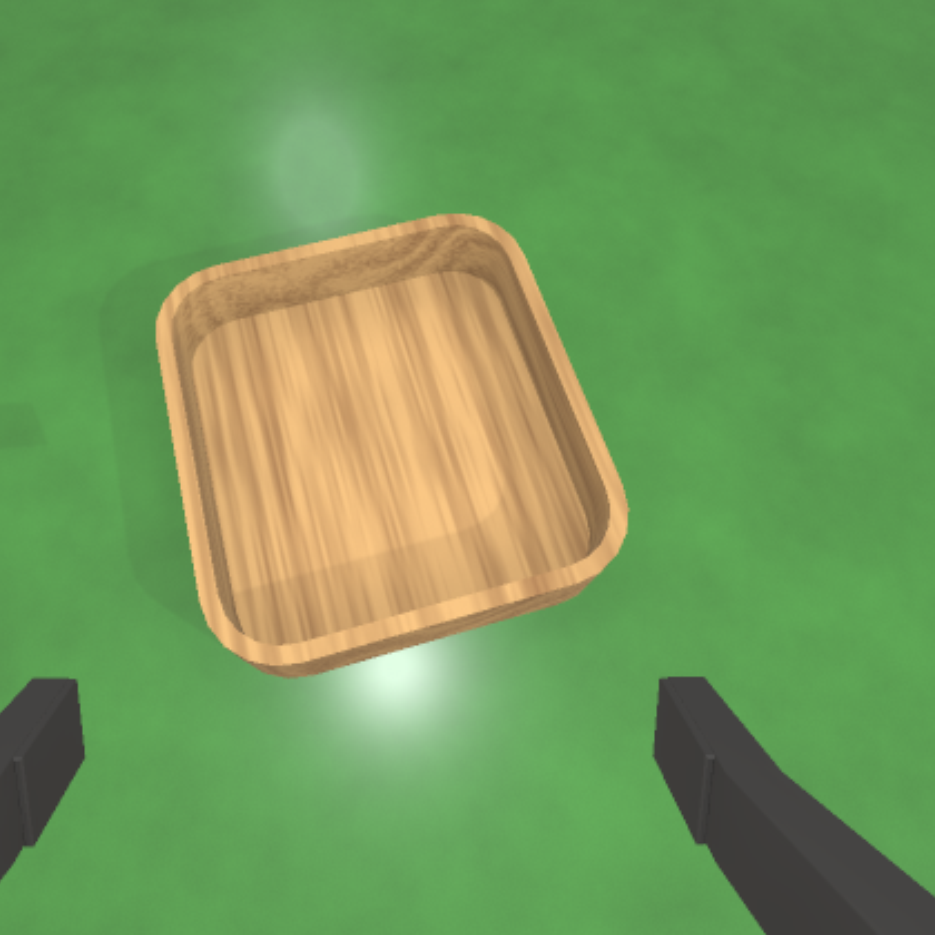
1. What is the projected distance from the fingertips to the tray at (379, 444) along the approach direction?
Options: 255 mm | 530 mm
255 mm
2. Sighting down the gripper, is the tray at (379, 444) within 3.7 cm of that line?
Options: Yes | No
Yes
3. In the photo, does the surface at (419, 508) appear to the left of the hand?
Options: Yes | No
No
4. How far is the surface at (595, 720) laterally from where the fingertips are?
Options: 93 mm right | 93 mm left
93 mm right
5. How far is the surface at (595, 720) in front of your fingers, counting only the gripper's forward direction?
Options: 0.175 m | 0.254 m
0.175 m
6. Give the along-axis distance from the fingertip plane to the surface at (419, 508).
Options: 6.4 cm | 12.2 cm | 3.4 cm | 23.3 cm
23.3 cm
